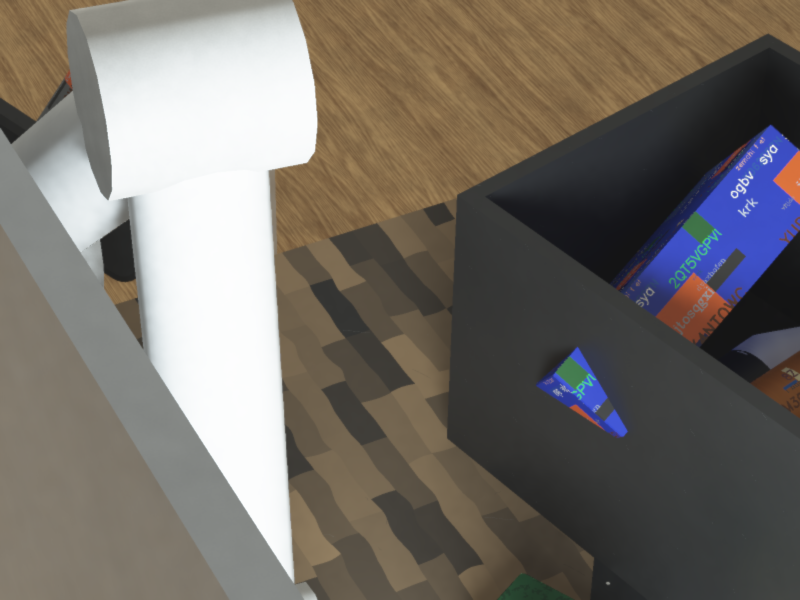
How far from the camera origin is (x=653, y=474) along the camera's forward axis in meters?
1.366

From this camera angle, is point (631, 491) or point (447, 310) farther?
point (447, 310)

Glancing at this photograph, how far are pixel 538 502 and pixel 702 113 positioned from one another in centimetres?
29.9

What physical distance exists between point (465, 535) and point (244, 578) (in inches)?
32.72

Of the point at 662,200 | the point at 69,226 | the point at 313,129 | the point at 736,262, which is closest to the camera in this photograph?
the point at 313,129

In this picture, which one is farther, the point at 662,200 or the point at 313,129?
the point at 662,200

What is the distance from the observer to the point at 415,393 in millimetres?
1584

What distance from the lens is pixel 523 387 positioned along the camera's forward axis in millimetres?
1441

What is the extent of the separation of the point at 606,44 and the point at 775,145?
2225mm

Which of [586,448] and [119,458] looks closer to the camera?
[119,458]

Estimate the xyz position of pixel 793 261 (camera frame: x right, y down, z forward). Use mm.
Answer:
(295, -29, 1619)

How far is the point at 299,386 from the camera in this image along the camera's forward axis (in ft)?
5.208

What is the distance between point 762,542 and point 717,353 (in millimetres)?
330

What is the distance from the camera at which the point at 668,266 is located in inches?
54.56

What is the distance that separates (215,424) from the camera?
1072 millimetres

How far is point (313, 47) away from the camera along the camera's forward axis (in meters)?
3.584

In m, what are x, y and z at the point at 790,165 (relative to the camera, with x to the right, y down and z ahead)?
(0.254, -0.087, 1.405)

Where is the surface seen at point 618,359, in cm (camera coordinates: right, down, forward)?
(13.6, 3.7, 134.3)

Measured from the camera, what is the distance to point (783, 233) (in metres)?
1.398

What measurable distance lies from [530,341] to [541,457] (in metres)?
0.094

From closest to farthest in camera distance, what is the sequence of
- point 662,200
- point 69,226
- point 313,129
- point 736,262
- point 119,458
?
point 119,458 < point 313,129 < point 69,226 < point 736,262 < point 662,200

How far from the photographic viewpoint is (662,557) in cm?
139.7
